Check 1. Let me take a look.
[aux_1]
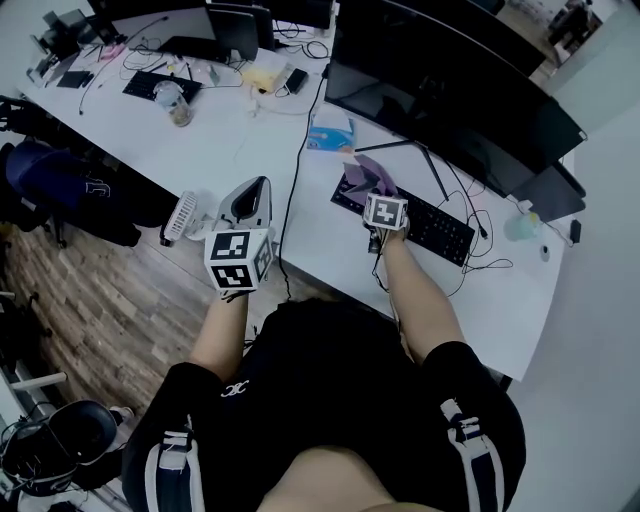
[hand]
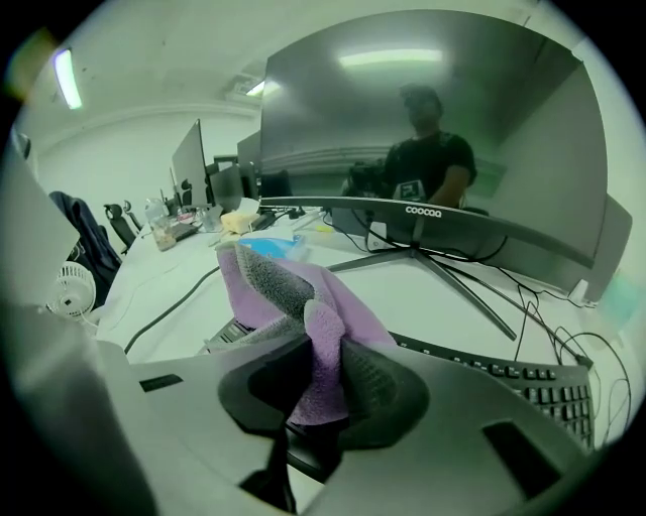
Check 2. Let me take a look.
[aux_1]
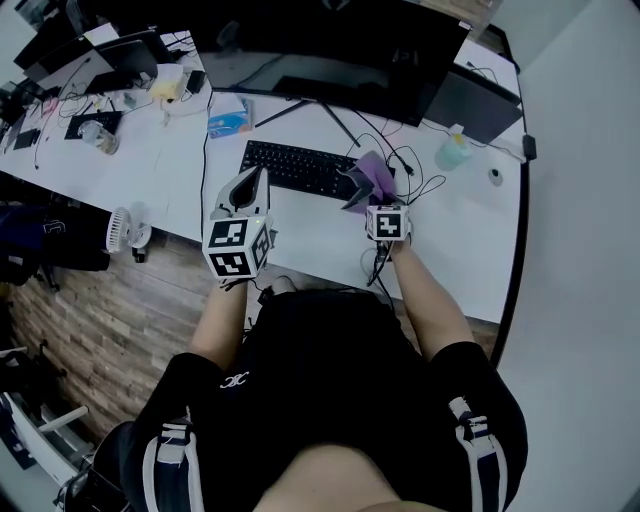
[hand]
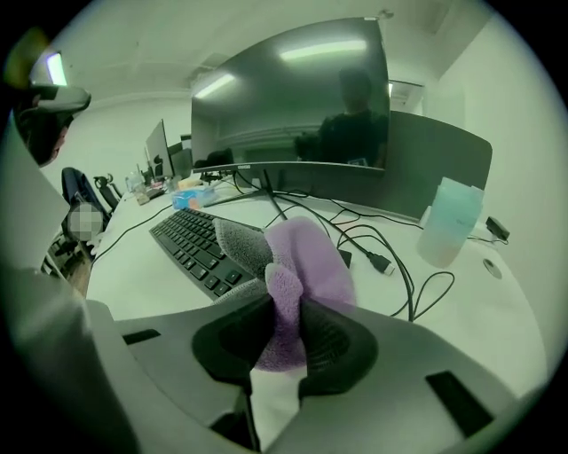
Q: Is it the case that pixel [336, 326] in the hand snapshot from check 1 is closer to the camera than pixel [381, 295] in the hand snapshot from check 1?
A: yes
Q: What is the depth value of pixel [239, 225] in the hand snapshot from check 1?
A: As far as I can tell, pixel [239, 225] in the hand snapshot from check 1 is 489 millimetres from the camera.
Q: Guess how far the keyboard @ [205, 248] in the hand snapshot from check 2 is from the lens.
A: The distance between the lens and the keyboard @ [205, 248] in the hand snapshot from check 2 is 193 millimetres.
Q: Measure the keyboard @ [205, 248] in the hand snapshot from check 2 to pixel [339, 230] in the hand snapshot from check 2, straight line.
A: The distance of the keyboard @ [205, 248] in the hand snapshot from check 2 from pixel [339, 230] in the hand snapshot from check 2 is about 252 millimetres.
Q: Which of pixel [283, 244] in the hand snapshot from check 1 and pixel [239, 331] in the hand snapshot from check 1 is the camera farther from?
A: Depth comparison of pixel [283, 244] in the hand snapshot from check 1 and pixel [239, 331] in the hand snapshot from check 1: the farther is pixel [283, 244] in the hand snapshot from check 1.
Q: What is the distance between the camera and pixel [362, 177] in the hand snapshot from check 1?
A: The camera is separated from pixel [362, 177] in the hand snapshot from check 1 by 194 millimetres.
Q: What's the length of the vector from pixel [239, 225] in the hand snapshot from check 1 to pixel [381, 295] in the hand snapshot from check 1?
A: The straight-line distance between pixel [239, 225] in the hand snapshot from check 1 and pixel [381, 295] in the hand snapshot from check 1 is 505 millimetres.
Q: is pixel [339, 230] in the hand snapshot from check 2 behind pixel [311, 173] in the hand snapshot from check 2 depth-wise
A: no
